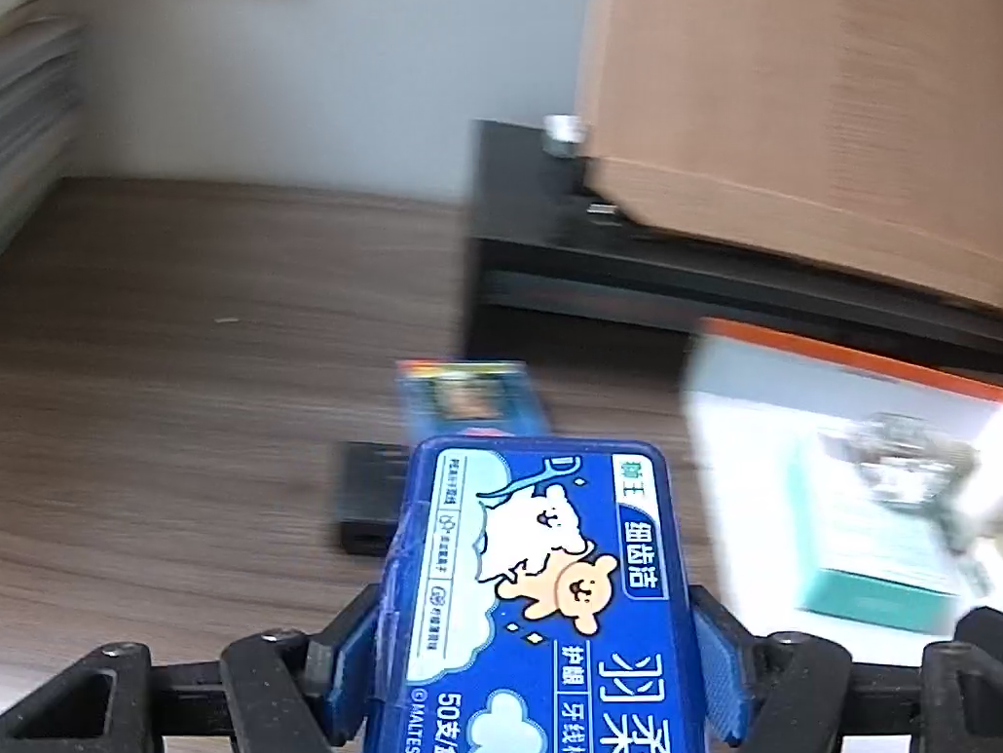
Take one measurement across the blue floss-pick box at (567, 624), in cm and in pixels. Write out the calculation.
Real size ≈ 5.7 cm
Edge pixels: (374, 628), (691, 622)
Size in pixels = √((691 − 374)² + (628 − 622)²) = 317 px
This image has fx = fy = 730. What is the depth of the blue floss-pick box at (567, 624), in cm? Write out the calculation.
Depth = focal length × real size / size in pixels = 730 × 5.7 / 317 = 13.1 cm
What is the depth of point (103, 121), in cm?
47.3
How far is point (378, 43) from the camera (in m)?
0.466
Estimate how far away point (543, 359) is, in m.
0.411
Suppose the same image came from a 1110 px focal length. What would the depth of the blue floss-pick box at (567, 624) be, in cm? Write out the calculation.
Depth = focal length × real size / size in pixels = 1110 × 5.7 / 317 = 20.0 cm
